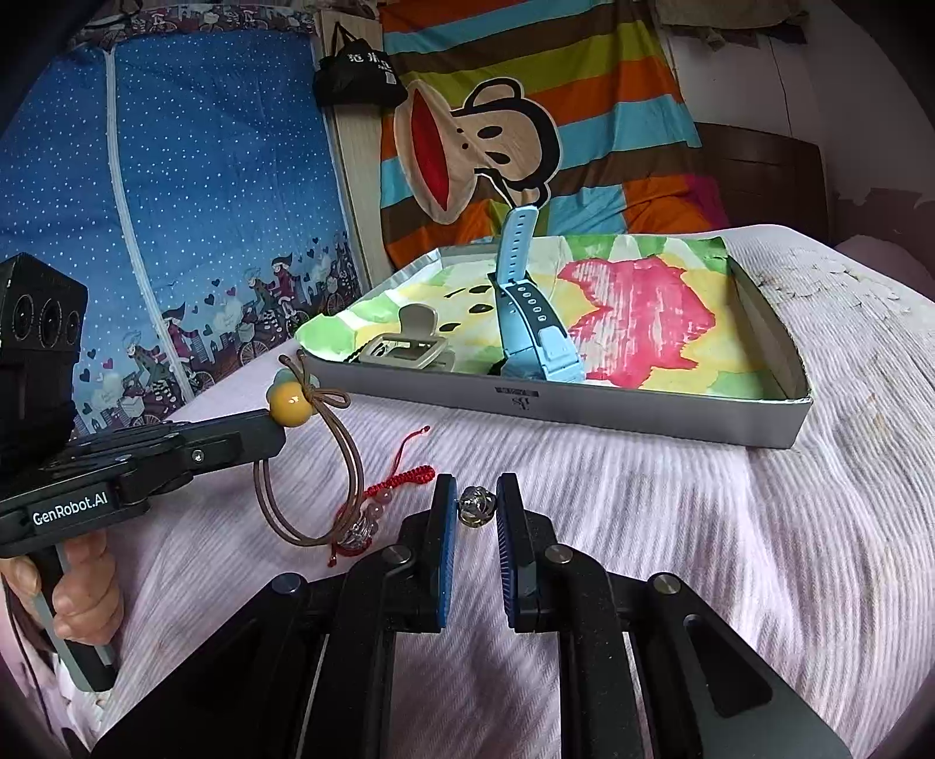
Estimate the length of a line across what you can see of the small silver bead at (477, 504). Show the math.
Real size ≈ 1.4 cm
Endpoints: (477, 486), (477, 528)
Apparent size = 528 − 486 = 42 px
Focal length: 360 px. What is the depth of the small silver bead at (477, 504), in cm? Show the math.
Depth = focal length × real size / apparent size = 360 × 1.4 / 42 = 12.0 cm
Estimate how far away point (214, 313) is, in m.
0.72
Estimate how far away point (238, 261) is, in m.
0.77
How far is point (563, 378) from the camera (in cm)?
18.6
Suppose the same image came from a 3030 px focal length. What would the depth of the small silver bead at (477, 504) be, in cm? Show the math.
Depth = focal length × real size / apparent size = 3030 × 1.4 / 42 = 101.0 cm
